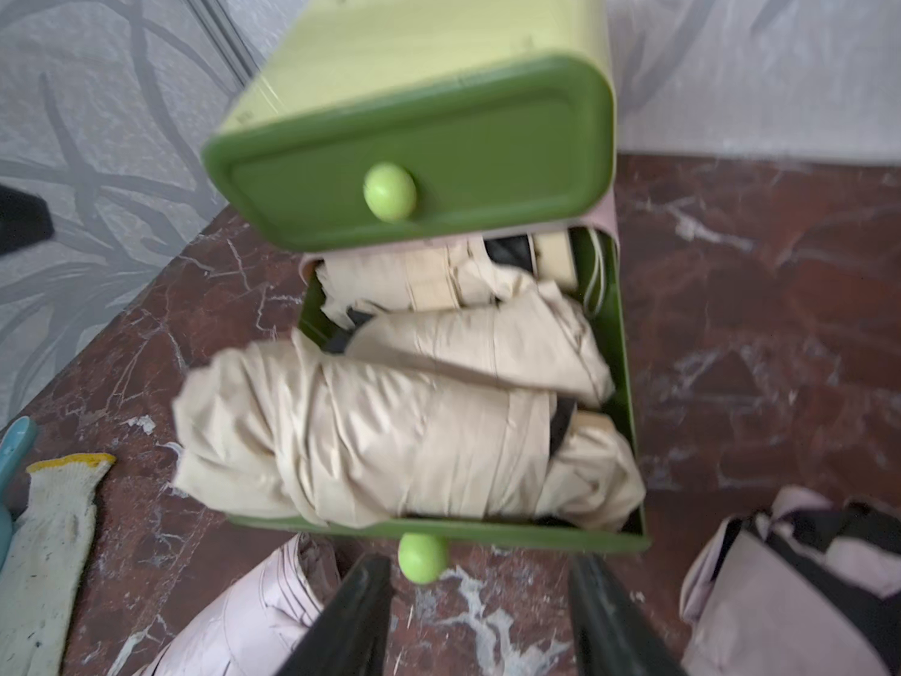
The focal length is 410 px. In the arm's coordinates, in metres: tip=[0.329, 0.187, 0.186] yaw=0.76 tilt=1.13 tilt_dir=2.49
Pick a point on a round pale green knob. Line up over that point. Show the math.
Round pale green knob: pixel (388, 190)
Spot straight below the gripper: (582, 625)
Gap right in the picture ≈ -0.041 m
Gap up in the picture ≈ 0.144 m
Picture right, in the arm's axes = (cos(yaw), sin(yaw)) = (cos(0.76), sin(0.76)) = (0.725, 0.689)
Picture up, in the arm's axes = (-sin(yaw), cos(yaw)) = (-0.689, 0.725)
Move = gap right × picture right + gap up × picture up = -0.041 × (0.725, 0.689) + 0.144 × (-0.689, 0.725) = (-0.129, 0.076) m
Goal = tip + move = (0.329, 0.187) + (-0.129, 0.076) = (0.200, 0.263) m
Length of the move = √((-0.129)² + 0.076²) = 0.150 m
Lined up already (within 0.02 m)? 0.150 ≥ 0.02, so no
